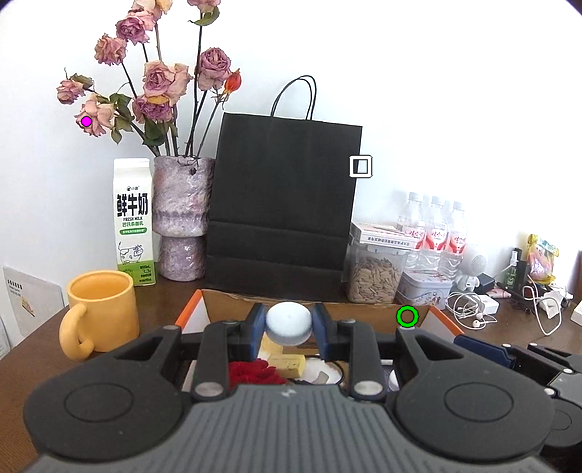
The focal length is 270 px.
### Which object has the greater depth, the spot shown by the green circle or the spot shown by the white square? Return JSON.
{"result": "spot shown by the white square"}

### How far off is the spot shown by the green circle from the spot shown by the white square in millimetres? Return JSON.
{"result_mm": 342}

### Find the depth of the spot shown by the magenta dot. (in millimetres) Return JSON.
{"result_mm": 311}

